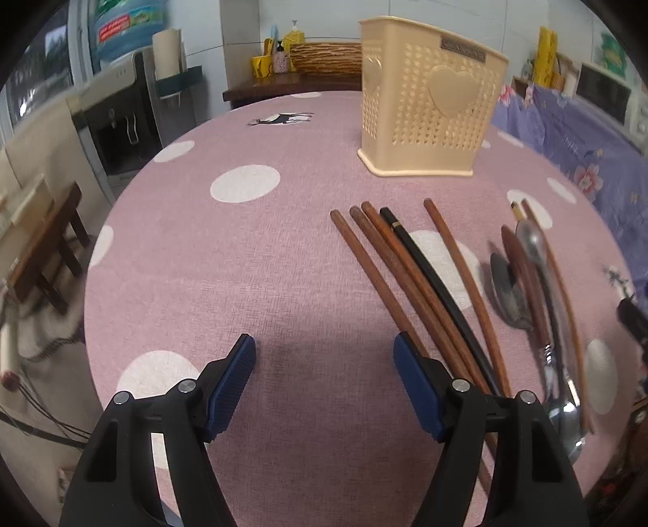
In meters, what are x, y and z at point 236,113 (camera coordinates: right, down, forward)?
(-0.172, -0.309, 0.390)

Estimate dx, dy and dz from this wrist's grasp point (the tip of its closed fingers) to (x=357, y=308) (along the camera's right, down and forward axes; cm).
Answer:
(1.9, -1.4, 0.8)

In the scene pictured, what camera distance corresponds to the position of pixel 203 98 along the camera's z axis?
0.679 metres

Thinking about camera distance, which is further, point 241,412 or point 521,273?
point 521,273

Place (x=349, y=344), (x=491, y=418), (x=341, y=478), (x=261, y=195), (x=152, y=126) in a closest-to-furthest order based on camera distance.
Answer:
(x=491, y=418)
(x=341, y=478)
(x=349, y=344)
(x=261, y=195)
(x=152, y=126)

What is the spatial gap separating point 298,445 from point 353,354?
0.054m

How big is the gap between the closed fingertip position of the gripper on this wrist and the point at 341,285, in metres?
0.034

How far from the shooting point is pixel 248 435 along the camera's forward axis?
9.4 centimetres

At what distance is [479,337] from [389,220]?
0.104 metres

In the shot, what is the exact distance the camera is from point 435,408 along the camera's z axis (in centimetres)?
6.4

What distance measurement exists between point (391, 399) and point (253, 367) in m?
0.070

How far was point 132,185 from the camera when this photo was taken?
0.244 metres

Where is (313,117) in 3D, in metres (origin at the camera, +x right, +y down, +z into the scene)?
(-0.019, -0.250, 0.347)

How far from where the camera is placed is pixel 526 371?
0.350ft

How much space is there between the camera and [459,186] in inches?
8.79

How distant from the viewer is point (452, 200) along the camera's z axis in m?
0.206

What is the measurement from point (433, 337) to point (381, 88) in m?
0.191

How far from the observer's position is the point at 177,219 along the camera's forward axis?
7.49 inches

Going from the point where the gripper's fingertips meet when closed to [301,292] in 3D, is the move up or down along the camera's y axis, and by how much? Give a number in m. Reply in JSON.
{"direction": "up", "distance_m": 0.023}

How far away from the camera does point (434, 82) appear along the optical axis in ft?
0.486

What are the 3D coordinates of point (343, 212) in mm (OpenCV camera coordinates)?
(15, -46, 190)

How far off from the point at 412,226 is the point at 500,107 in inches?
31.28

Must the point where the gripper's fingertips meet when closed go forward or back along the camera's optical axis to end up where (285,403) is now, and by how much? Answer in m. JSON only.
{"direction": "back", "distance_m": 0.025}

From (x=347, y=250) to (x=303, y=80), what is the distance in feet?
2.600

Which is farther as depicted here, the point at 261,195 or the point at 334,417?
the point at 261,195

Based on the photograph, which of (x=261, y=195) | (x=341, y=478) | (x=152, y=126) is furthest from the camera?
(x=152, y=126)

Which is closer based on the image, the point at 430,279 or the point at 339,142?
the point at 430,279
